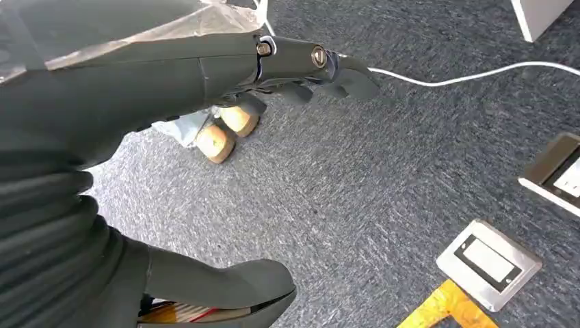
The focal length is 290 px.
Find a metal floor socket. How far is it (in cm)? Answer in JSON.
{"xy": [488, 264], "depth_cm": 50.4}
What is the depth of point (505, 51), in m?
0.637
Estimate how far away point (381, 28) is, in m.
0.842
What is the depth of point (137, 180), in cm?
116.8
